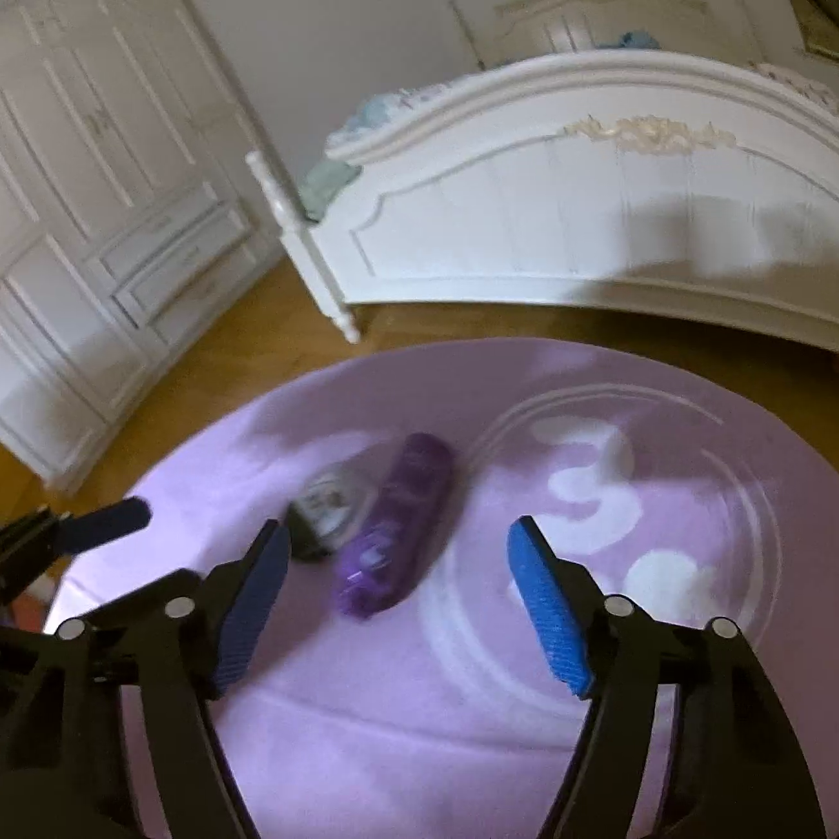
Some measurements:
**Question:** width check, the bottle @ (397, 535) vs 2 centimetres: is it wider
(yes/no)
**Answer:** yes

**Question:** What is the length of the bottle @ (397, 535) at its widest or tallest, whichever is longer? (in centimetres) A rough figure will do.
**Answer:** 9 centimetres end to end.

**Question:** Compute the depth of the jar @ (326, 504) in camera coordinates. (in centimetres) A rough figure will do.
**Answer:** About 19 centimetres from the camera.

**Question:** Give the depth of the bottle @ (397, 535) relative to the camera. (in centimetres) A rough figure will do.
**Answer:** I'd estimate 16 centimetres.

